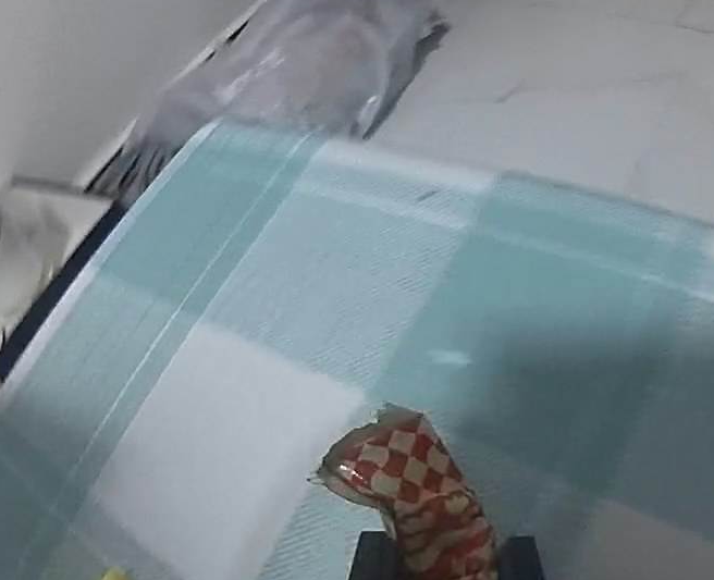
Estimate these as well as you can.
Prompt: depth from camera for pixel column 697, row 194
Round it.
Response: ~70 cm

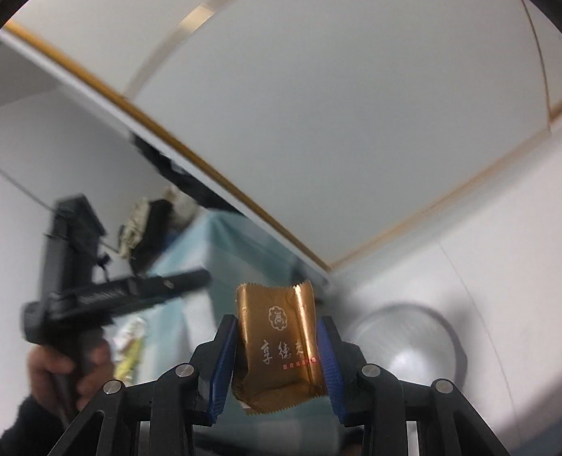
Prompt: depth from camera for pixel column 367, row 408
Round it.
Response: ~6 cm

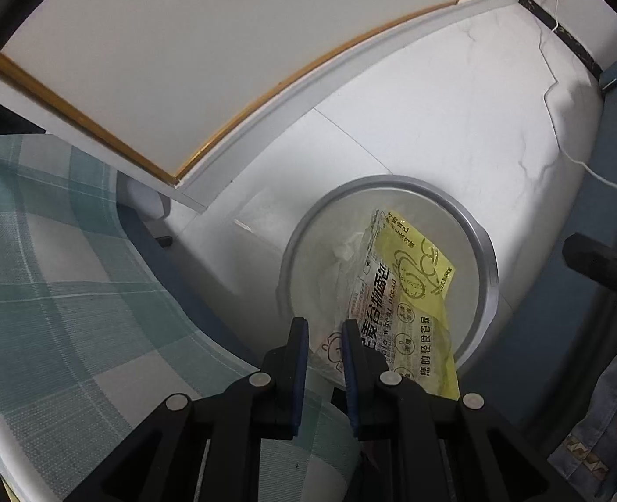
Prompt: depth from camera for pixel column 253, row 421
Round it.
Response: ~6 cm

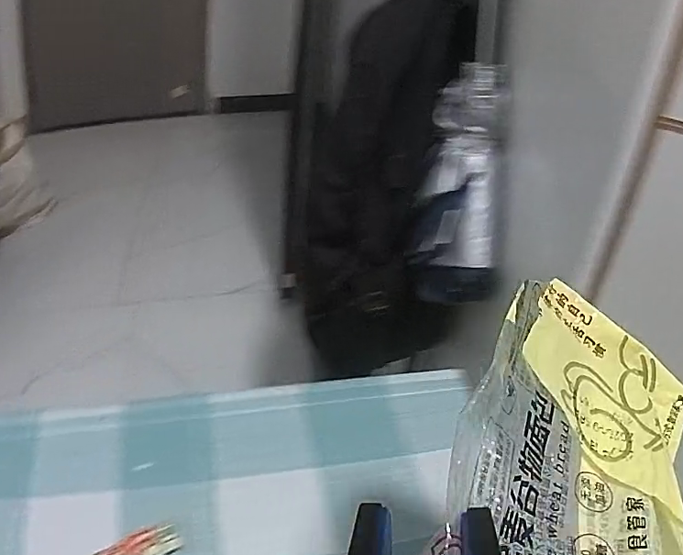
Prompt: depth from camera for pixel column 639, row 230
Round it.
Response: ~39 cm

